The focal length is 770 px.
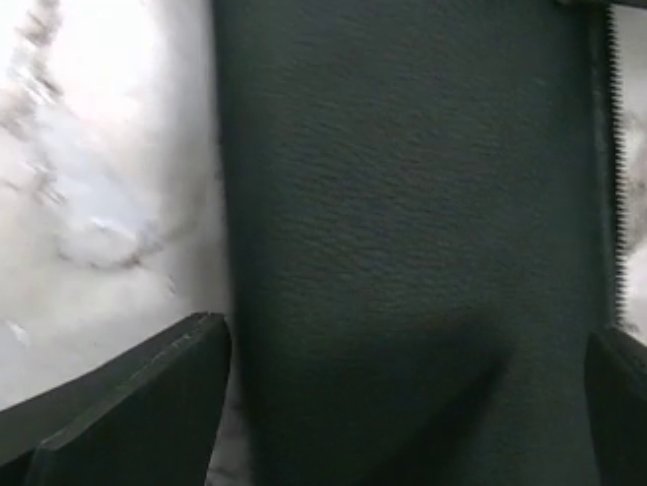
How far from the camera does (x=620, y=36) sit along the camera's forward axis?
0.670 feet

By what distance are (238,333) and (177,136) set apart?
0.042 metres

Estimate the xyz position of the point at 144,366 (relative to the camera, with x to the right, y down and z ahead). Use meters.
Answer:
(-0.026, 0.018, 0.117)

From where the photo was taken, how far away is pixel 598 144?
0.177m

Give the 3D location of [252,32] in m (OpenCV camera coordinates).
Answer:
(-0.013, -0.041, 0.153)

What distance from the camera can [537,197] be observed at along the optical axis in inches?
6.76

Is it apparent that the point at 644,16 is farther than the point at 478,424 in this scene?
Yes

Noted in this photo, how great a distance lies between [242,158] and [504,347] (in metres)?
0.071

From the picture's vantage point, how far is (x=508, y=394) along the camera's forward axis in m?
0.172

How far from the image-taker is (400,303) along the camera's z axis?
6.40 inches

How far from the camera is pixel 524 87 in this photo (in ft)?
0.550

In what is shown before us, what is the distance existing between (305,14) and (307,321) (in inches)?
2.40

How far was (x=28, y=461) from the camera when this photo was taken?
0.276ft

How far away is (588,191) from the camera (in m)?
0.177

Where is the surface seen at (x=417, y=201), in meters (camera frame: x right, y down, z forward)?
(0.020, -0.009, 0.163)

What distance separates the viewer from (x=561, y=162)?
0.568 ft

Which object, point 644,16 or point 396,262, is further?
point 644,16

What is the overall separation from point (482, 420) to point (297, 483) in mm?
43

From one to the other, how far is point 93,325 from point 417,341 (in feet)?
0.213

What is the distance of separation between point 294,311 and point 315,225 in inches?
0.71

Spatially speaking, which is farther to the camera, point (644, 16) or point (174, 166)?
point (644, 16)
